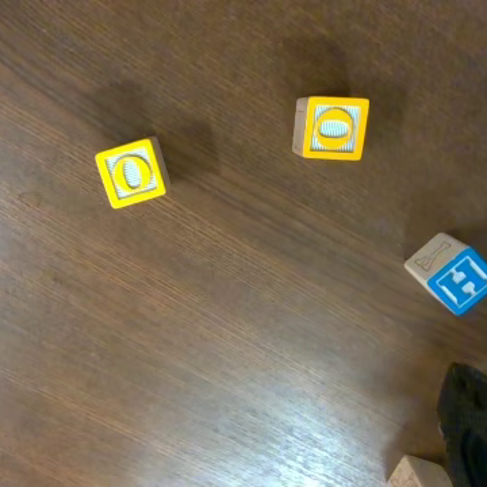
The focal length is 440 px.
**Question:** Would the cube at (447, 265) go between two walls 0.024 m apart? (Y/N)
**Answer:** N.

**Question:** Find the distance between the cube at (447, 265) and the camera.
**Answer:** 0.238 m.

